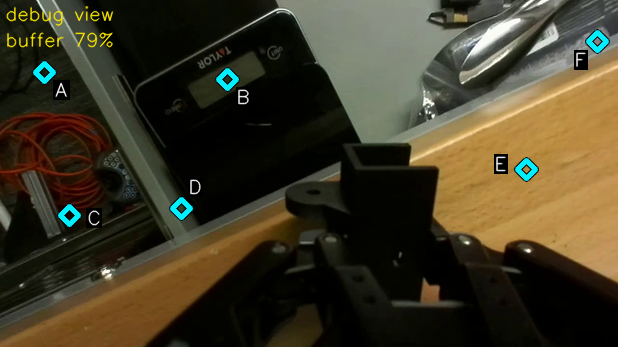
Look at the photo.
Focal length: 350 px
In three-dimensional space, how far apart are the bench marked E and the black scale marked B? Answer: The distance from the bench marked E to the black scale marked B is 223 millimeters.
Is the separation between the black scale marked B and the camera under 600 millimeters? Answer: Yes
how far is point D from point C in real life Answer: The 3D distance between point C and point D comes to 1054 millimeters.
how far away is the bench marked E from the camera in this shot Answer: Measured from the camera, the bench marked E is 193 millimeters away.
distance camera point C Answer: Point C has a depth from the camera of 1124 millimeters.
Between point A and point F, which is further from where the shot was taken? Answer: Between point F and point A, the object deeper in the scene is point A.
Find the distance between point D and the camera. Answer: In this image, the depth of point D is roughly 303 millimeters.
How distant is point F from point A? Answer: The distance of point A from point F is about 1324 millimeters.
